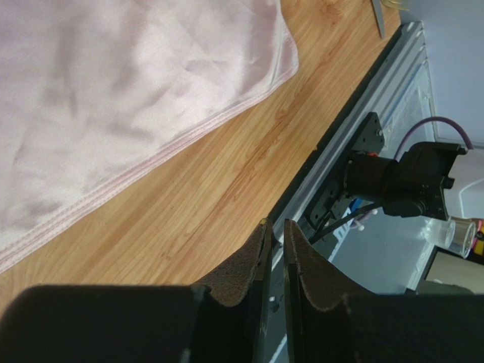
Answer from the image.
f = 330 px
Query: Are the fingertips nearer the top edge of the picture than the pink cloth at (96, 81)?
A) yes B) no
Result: B)
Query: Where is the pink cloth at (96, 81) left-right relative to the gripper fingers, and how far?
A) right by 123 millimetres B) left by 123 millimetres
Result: B)
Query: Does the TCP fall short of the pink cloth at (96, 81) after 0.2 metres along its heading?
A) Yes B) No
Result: B)
